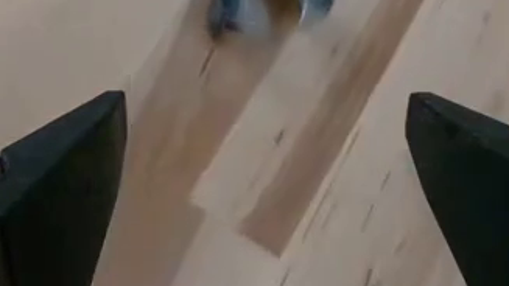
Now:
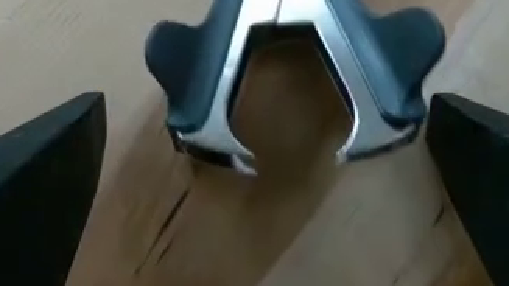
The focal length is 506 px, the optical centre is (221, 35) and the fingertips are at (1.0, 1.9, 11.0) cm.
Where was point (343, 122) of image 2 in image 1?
[294, 8]
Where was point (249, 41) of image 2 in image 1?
out of view
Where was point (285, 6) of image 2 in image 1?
out of view
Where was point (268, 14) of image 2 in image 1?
out of view
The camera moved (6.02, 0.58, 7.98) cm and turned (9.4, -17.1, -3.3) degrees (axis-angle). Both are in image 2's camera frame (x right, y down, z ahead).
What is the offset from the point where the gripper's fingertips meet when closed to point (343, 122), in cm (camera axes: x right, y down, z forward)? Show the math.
In image 1: (294, 8)
Lens distortion: small
Without the rotation = (294, 8) rotated by (-9.4, 17.1, 3.3) degrees = (461, 103)
Parallax in x = 461 - 343 = 118 px
Pixels from centre = 461 - 221 = 240 px
Depth = (focal length * move right - pixels from centre * move ahead) / parallax = (506 * 6.02 - 240 * 7.98) / 118 = (3046.12 - 1915.2) / 118 = 1130.92 / 118 = 9.6 cm
Right of the camera = (x - centre x) * depth / focal length = (343 - 221) * 9.6 / 506 = 2.3 cm
Down from the camera = (y - centre y) * depth / focal length = (122 - 35) * 9.6 / 506 = 1.7 cm
From the fingertips = (right, down, depth) - fingertips = (2.3, 1.7, 9.6) - (1.0, 1.9, 11.0) = (1.3, -0.2, -1.4) cm
Between the fingers? yes
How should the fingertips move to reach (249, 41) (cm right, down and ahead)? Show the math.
In image 1: out of view, so can't triangulate
Depth ~ 9.6 cm
Right of the camera = (x - centre x) * depth / focal length = (249 - 221) * 9.6 / 506 = 0.5 cm
Down from the camera = (y - centre y) * depth / focal length = (41 - 35) * 9.6 / 506 = 0.1 cm
From the fingertips = (right, down, depth) - fingertips = (0.5, 0.1, 9.6) - (1.0, 1.9, 11.0) = (-0.5, -1.8, -1.4) cm
Between the fingers? no
